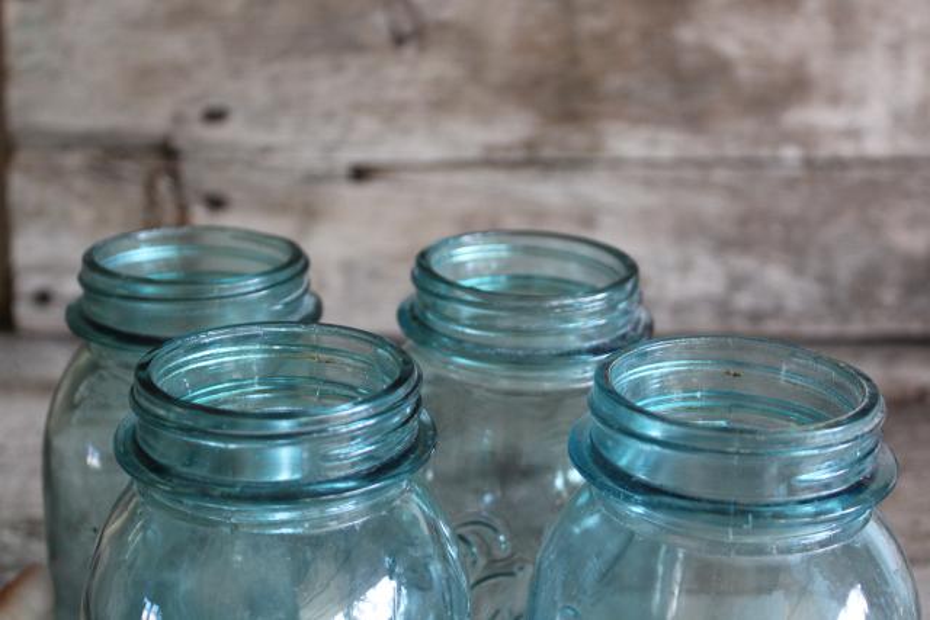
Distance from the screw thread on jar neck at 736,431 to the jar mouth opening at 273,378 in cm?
11.8 cm

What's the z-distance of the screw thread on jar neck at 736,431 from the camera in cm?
43.6 cm

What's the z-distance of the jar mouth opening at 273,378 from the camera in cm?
48.4 cm

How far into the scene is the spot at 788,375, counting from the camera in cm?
48.4 cm

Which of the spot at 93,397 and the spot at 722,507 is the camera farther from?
the spot at 93,397

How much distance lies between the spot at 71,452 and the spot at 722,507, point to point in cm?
21.1 cm

